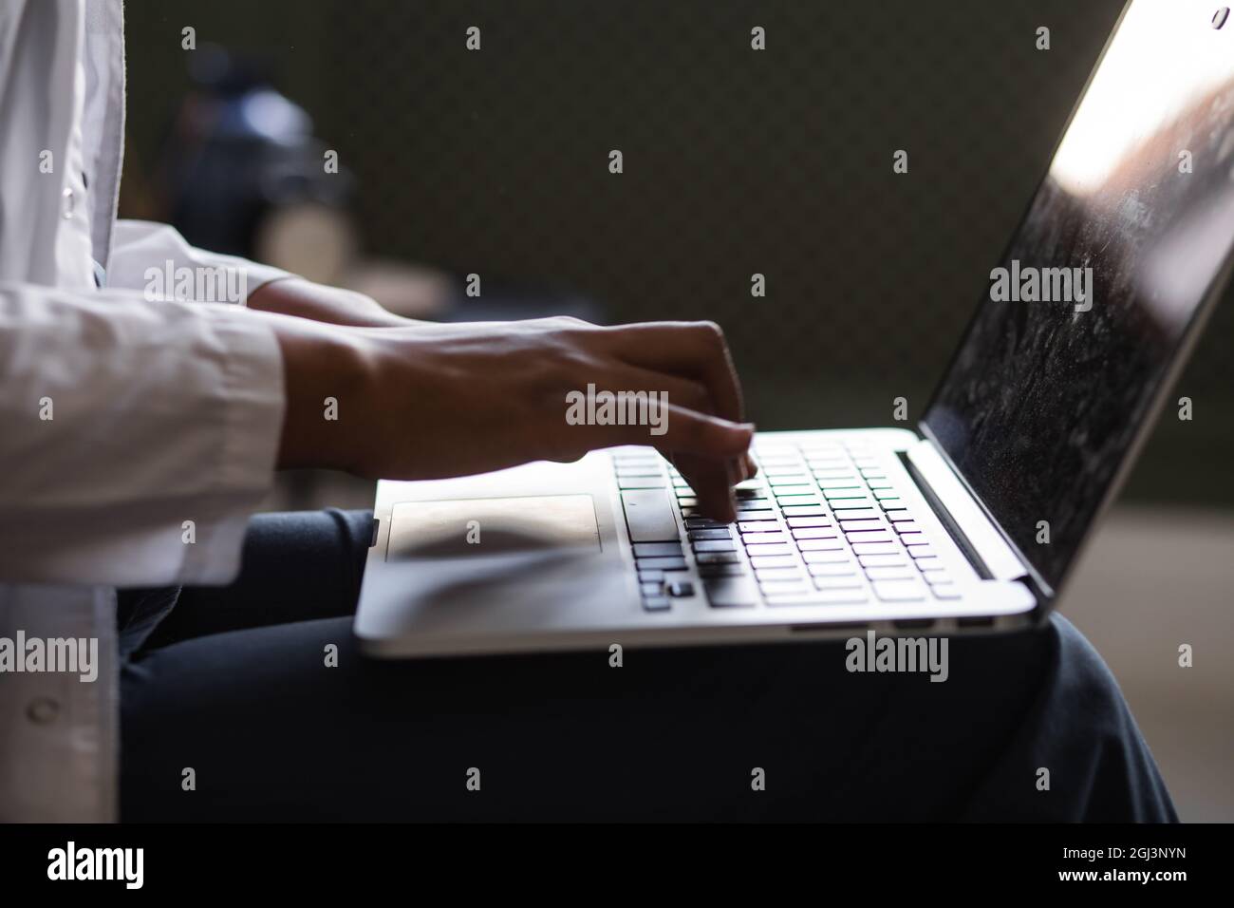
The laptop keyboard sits 60 cm from the camera.
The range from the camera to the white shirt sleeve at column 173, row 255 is 71 cm.
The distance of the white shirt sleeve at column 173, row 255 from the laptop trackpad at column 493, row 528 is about 21 cm.
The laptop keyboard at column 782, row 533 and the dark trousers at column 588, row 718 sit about 11 cm from each other.
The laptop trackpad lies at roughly 60 cm from the camera.
